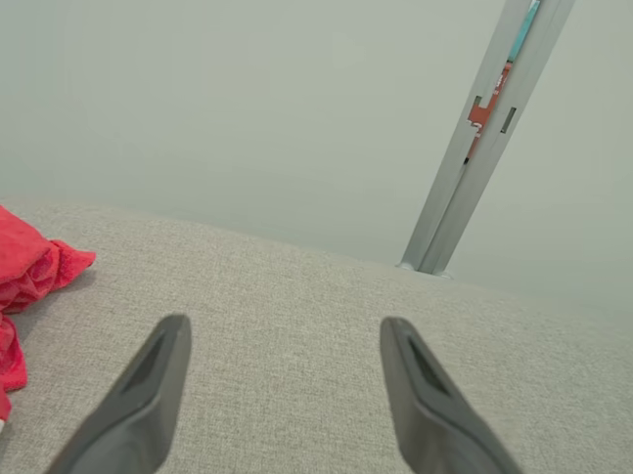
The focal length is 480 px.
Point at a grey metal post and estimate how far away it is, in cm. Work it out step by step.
Position in the image: (492, 116)
Opposite edges: (466, 105), (516, 127)
Size in the image = √((516 - 466)² + (127 - 105)²) = 55 px
True size ≈ 7.7 cm
Distance = focal length × true size / size in the image = 480 × 7.7 / 55 = 67.2 cm
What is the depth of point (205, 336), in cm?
29.0
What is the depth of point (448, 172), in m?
0.685
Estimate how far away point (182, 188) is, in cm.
71.9
